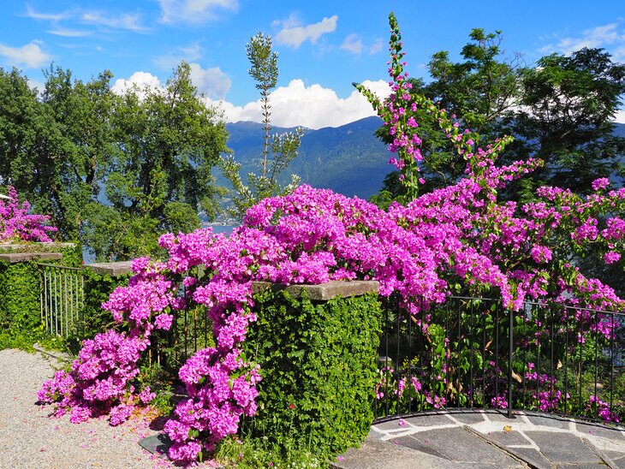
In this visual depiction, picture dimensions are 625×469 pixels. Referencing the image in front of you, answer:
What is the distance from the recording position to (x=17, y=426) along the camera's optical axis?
15.9 feet

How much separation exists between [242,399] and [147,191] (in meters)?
30.7

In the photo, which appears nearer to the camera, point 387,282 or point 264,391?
point 264,391

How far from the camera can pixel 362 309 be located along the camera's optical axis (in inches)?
169

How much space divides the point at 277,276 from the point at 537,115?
17447 millimetres

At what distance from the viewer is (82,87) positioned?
2884 centimetres

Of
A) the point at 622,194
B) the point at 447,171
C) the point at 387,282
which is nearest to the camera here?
the point at 387,282

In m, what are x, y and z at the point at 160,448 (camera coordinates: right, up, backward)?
(-1.34, -1.89, -4.30)

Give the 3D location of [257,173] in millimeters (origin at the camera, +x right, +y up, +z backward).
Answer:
(-1427, 1581, -12617)

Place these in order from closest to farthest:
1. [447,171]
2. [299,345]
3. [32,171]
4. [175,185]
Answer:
1. [299,345]
2. [447,171]
3. [32,171]
4. [175,185]

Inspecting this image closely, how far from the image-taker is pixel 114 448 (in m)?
4.32

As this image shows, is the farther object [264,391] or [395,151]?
[395,151]

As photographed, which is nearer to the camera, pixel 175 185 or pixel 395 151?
pixel 395 151

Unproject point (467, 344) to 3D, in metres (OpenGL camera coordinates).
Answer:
(1.99, -1.41, -6.27)

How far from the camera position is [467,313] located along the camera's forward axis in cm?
635

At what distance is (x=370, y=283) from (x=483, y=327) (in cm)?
250

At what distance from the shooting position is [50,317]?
330 inches

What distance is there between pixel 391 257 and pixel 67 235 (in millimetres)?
27383

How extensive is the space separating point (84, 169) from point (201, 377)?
26.7 metres

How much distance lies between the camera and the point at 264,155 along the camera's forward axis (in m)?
11.4

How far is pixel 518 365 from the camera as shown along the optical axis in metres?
6.46

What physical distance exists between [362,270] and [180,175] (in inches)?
1107

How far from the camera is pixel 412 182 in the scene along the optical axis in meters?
6.86
